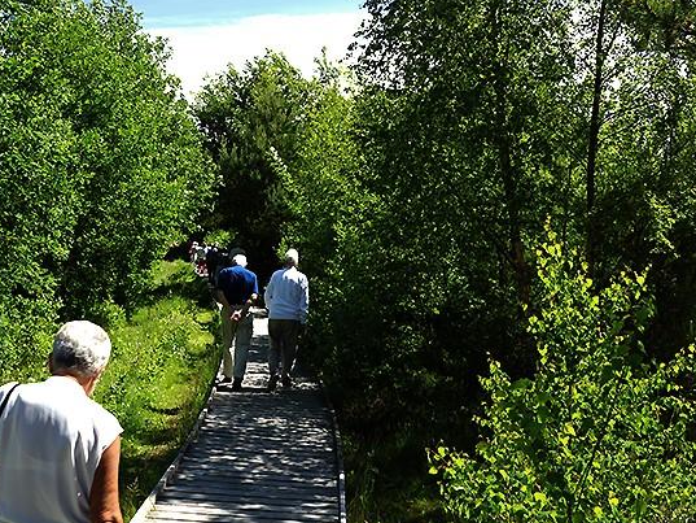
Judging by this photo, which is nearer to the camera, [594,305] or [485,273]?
[594,305]

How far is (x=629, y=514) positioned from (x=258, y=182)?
116 feet

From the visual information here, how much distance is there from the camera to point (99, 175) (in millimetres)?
23269

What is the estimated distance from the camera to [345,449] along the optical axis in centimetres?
1200

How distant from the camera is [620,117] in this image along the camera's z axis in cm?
1174

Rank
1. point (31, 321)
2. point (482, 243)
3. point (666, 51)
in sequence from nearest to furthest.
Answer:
point (666, 51), point (482, 243), point (31, 321)

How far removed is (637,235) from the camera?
11895 mm

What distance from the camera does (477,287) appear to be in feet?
42.4

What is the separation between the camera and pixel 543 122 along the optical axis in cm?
1150

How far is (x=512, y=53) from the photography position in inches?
446

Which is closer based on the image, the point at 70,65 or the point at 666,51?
the point at 666,51

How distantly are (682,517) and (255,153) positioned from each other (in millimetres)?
35678

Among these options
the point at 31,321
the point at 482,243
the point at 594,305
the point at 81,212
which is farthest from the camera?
the point at 81,212

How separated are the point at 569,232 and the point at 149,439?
6615 mm

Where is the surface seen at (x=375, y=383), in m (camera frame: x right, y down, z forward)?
(0.44, 1.97, 14.13)

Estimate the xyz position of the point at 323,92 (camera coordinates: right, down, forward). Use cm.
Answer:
(-110, -746, 3869)

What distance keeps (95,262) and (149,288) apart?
265 inches

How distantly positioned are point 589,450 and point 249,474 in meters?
5.59

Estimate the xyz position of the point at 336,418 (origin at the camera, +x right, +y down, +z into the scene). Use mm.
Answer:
(-170, 2261, 12552)

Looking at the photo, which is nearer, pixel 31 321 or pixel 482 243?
pixel 482 243

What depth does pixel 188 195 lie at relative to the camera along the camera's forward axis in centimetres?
3220

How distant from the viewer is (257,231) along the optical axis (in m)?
38.5

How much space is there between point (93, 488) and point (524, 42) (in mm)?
9315
